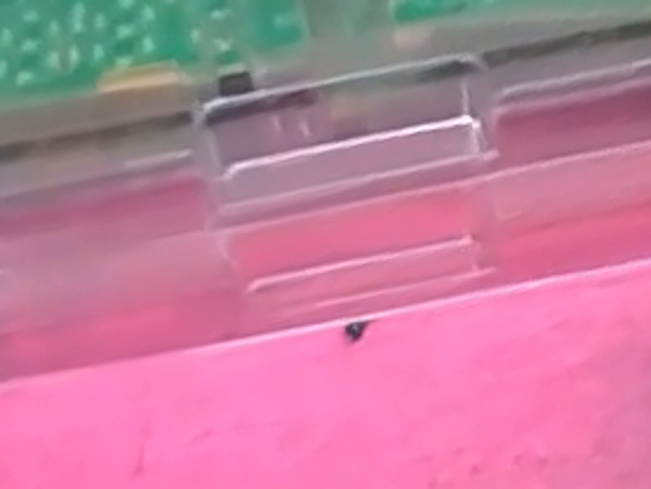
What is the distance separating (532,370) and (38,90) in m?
0.11

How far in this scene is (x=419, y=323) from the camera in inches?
10.87

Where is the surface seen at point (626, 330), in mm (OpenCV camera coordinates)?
(60, 17, 269)

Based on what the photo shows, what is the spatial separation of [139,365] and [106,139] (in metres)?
0.04

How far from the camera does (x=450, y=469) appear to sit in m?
0.26

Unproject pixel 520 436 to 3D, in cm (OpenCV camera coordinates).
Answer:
(3.7, 3.7, 25.9)

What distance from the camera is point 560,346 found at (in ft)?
0.88

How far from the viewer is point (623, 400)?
261 mm

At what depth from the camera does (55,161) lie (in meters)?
0.28

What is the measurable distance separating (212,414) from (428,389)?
4.3 centimetres

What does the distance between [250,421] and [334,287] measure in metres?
0.03

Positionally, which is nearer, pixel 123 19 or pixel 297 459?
pixel 297 459

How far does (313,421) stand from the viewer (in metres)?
0.27

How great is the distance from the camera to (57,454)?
0.27 m

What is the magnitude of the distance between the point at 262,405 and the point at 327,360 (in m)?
0.02

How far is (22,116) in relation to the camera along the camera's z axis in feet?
0.90

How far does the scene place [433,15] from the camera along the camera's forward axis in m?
0.28

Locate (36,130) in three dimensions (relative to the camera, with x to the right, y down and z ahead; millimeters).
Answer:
(-55, -21, 275)

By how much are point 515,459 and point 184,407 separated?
0.218ft
